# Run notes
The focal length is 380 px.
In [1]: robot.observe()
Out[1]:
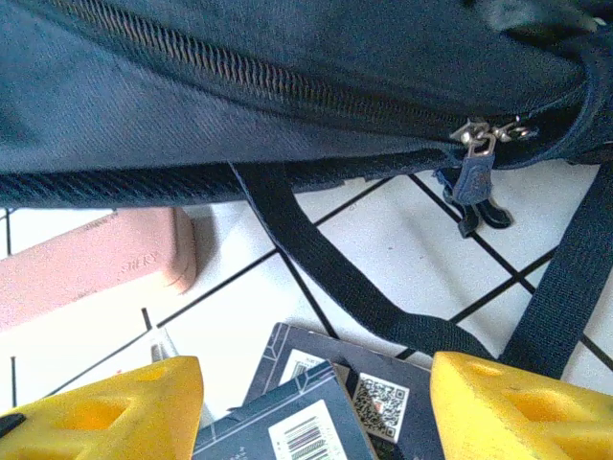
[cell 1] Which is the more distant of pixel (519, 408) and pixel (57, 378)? Pixel (57, 378)
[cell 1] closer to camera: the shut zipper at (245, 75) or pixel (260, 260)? The shut zipper at (245, 75)
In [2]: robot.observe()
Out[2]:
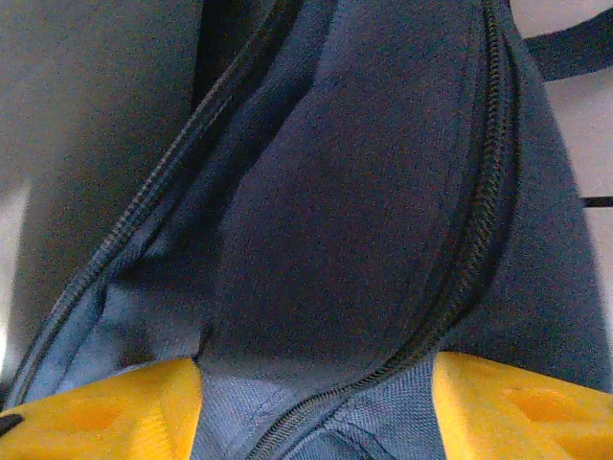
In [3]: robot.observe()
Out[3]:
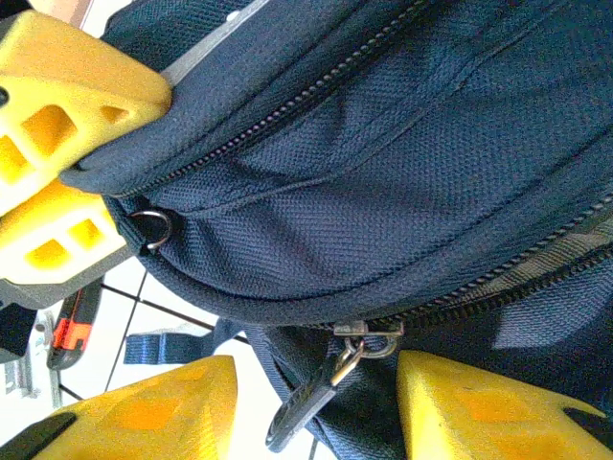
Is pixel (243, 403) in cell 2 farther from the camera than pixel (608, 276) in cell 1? Nope
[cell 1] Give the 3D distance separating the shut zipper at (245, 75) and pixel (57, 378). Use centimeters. 25.2 centimeters
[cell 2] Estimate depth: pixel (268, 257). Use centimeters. 8.9 centimeters
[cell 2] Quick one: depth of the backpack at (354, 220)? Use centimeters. 8.6 centimeters
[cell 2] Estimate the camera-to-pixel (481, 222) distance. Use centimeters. 8.1 centimeters
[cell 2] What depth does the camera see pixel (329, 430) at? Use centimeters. 9.9 centimeters
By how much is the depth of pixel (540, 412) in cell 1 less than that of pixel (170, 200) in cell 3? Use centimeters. 2.5 centimeters
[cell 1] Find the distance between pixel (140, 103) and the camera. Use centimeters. 8.9 centimeters
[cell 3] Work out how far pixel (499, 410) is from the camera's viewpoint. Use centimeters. 6.5 centimeters
